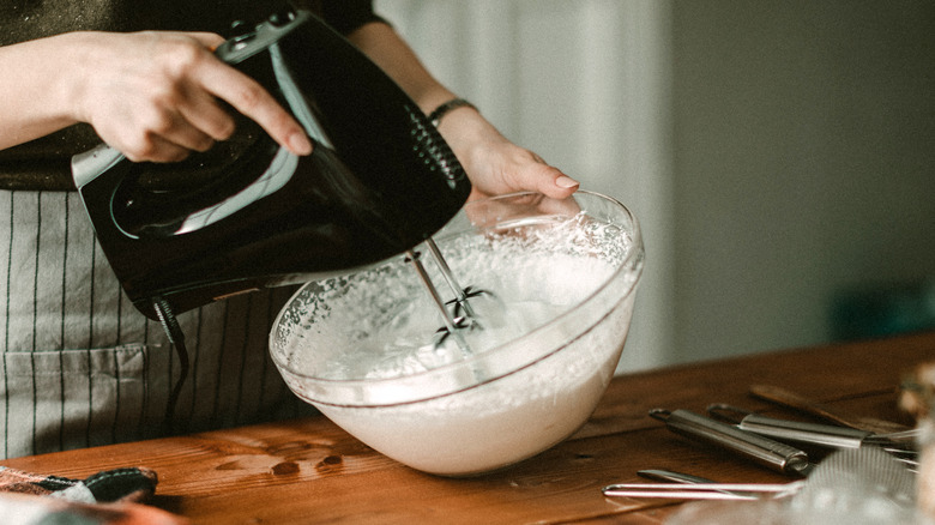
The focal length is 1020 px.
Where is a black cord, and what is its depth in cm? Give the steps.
Pixel: (179, 351)
Edge pixels: (168, 301), (174, 433)
Span in the image = sqrt((174 - 168)^2 + (433 - 301)^2) = 132 px
Actual span ≈ 8.0 cm
Distance = focal length * actual span / span in the image = 1020 * 8.0 / 132 = 61.8 cm
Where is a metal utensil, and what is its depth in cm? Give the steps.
Pixel: (815, 432)
Edge pixels: (707, 410), (916, 451)
Span in the image = sqrt((916 - 707)^2 + (451 - 410)^2) = 213 px
Actual span ≈ 12.4 cm
Distance = focal length * actual span / span in the image = 1020 * 12.4 / 213 = 59.4 cm
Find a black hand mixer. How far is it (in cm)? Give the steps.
Pixel: (273, 186)
Edge pixels: (108, 258), (428, 121)
Span in the image = sqrt((428 - 108)^2 + (258 - 121)^2) = 348 px
Actual span ≈ 18.7 cm
Distance = focal length * actual span / span in the image = 1020 * 18.7 / 348 = 54.8 cm
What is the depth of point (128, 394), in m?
0.75
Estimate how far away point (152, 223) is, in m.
0.58
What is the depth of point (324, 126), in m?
0.52
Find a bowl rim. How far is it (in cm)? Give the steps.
Pixel: (623, 265)
Edge pixels: (282, 373), (641, 247)
Span in the image = sqrt((641 - 282)^2 + (373 - 247)^2) = 380 px
Actual span ≈ 20.9 cm
Distance = focal length * actual span / span in the image = 1020 * 20.9 / 380 = 56.1 cm
